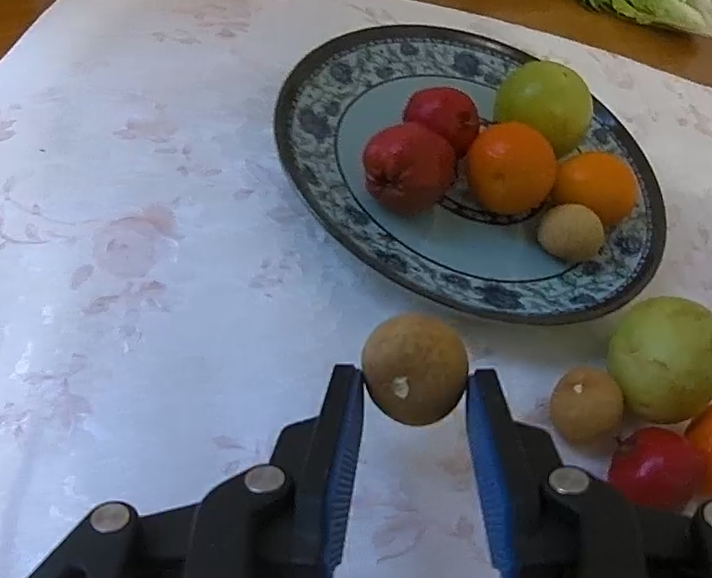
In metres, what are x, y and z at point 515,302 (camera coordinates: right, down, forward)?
(0.054, 0.005, 0.169)

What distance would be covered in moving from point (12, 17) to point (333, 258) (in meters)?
0.278

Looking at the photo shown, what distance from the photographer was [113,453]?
132 millimetres

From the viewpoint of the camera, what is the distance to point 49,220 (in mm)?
166

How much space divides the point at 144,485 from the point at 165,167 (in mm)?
119

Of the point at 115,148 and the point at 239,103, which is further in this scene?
the point at 239,103

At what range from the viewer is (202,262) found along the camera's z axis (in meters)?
0.170

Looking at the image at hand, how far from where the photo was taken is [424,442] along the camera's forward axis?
0.150 meters

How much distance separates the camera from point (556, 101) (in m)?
0.191

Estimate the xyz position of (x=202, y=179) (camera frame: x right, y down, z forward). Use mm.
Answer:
(-60, -41, 189)

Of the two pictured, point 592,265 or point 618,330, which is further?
point 592,265

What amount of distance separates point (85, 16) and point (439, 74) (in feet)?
0.694

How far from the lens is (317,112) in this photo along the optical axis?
20.5 centimetres

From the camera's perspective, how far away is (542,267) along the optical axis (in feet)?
0.610

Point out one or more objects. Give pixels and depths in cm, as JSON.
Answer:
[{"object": "small brown round fruit", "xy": [416, 391], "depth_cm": 11.5}, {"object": "blue patterned plate", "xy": [481, 295], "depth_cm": 16.9}, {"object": "green fruit", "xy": [544, 104], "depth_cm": 19.2}]

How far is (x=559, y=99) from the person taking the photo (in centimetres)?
19.1

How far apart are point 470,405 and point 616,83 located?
0.283 m

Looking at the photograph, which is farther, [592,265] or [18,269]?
[592,265]
